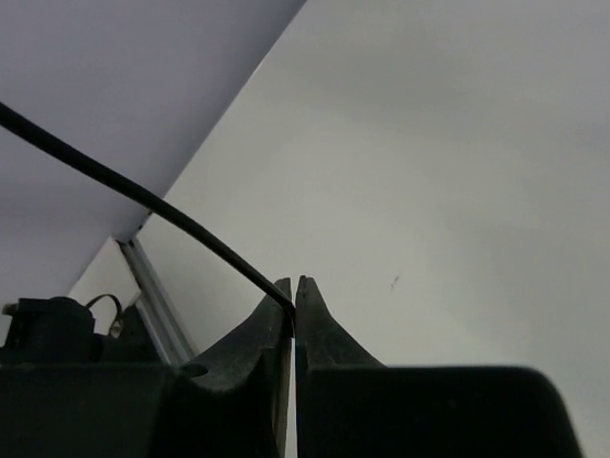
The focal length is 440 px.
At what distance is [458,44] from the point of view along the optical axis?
0.420 metres

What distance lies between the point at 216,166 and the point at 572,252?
46.4 centimetres

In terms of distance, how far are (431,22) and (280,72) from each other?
0.232 meters

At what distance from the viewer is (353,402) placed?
32 mm

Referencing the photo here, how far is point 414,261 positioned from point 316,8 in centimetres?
46.0

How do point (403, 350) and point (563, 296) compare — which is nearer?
point (563, 296)

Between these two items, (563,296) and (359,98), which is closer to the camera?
(563,296)

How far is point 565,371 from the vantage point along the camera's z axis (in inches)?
9.74

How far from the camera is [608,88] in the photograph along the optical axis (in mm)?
306

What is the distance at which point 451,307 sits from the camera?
1.011 feet

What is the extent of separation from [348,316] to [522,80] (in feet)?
0.795

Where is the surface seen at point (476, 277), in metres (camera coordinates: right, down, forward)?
(0.122, 0.035, 0.307)

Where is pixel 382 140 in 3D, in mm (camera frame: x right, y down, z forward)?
(76, -87, 428)

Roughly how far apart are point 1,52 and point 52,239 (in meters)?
0.271

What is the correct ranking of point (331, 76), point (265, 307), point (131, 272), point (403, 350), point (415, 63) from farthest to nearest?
1. point (131, 272)
2. point (331, 76)
3. point (415, 63)
4. point (403, 350)
5. point (265, 307)

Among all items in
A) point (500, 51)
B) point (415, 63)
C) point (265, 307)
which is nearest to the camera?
point (265, 307)

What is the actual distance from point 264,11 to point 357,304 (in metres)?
0.539

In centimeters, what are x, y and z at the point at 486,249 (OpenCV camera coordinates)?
(13.1, 1.5, 31.1)

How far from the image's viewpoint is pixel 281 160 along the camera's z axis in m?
0.522

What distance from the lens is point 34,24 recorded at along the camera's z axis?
1.831ft

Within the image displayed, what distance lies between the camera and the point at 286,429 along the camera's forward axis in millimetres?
49

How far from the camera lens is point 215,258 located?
521 millimetres

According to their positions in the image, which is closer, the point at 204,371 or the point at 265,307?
the point at 204,371
